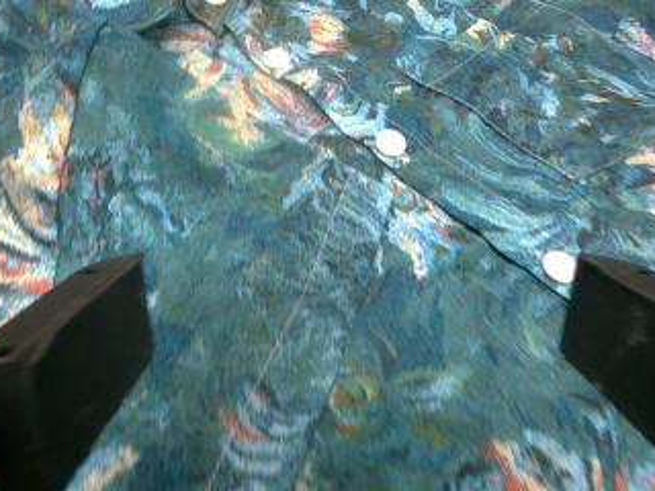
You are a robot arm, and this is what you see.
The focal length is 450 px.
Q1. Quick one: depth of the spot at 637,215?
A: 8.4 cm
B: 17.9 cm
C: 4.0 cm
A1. B

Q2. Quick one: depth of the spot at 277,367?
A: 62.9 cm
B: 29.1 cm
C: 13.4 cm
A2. C

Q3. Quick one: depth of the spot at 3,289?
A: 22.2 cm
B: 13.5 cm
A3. B

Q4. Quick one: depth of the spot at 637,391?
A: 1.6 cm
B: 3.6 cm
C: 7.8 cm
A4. C

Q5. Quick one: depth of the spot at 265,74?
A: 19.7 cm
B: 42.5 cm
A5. A

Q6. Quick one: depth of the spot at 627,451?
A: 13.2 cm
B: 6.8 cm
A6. A

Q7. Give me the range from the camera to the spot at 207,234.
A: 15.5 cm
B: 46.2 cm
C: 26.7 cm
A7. A

